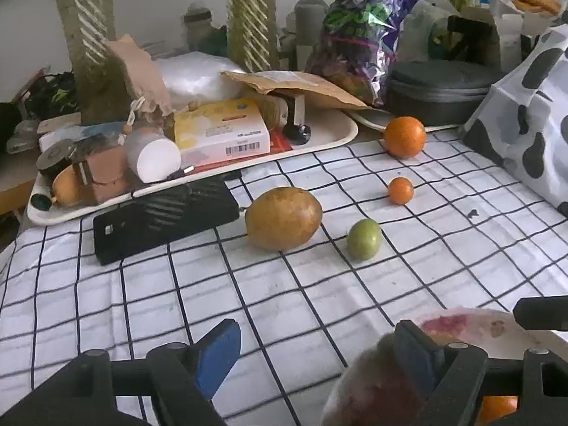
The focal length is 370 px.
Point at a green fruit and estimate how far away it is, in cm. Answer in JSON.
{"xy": [366, 233], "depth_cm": 30.2}
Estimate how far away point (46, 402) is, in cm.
5.7
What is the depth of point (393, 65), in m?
0.498
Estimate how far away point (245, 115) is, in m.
0.432
